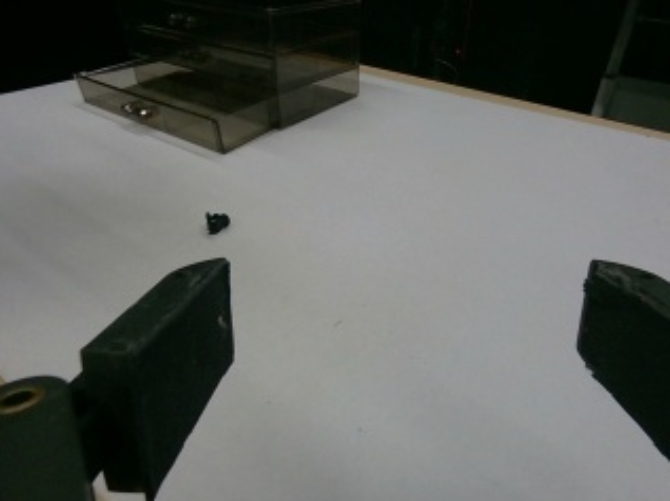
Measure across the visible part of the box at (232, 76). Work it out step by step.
Physical size: about 29.5 cm
Endpoints: (77, 76), (358, 76)
Size in pixels = 358 - 77 = 281 px
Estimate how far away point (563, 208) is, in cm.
33.7
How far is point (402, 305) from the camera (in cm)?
25.2
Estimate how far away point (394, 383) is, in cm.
21.0
